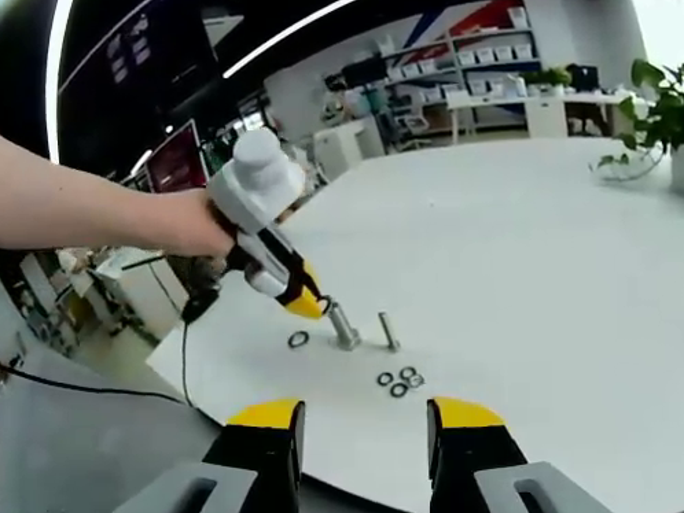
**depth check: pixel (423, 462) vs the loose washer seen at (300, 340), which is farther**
The loose washer seen at (300, 340)

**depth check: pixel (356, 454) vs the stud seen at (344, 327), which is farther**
The stud seen at (344, 327)

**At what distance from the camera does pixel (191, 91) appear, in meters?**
~3.64 m

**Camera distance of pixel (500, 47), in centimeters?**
~340 cm

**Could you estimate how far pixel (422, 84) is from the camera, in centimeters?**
~457 cm

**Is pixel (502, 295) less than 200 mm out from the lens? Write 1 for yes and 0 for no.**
0

